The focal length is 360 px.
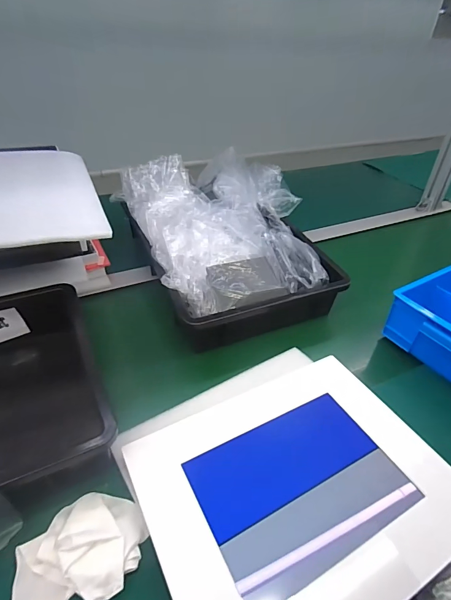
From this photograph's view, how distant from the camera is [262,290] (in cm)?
54.3

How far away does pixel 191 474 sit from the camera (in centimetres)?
37.1

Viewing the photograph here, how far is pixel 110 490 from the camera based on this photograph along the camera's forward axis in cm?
39.8

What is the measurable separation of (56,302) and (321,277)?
15.85 inches

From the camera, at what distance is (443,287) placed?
59.4 cm

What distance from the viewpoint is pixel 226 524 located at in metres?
0.332

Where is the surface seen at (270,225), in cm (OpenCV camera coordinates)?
(8.8, -14.3, 69.4)

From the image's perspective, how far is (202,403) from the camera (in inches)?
18.63

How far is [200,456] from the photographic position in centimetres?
39.0

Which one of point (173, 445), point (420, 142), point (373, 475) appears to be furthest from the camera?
point (420, 142)

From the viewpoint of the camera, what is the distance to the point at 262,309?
0.553 m

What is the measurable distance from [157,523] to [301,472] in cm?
15.3

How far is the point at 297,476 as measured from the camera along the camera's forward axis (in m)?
0.371

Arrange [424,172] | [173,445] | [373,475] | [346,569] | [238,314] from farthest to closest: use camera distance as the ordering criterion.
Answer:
[424,172], [238,314], [173,445], [373,475], [346,569]

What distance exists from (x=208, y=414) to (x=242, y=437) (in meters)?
0.048

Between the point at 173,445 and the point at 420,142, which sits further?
the point at 420,142

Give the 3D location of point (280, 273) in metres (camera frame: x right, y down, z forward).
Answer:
(0.088, -0.042, 0.571)

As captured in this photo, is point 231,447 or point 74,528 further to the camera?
point 231,447

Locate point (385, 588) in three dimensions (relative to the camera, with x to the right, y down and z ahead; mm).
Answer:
(136, 246, 289)

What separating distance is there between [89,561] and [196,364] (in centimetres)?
30.0

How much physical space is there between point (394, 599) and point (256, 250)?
45.6cm

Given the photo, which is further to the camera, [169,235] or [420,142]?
[420,142]

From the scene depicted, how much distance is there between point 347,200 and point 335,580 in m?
1.217
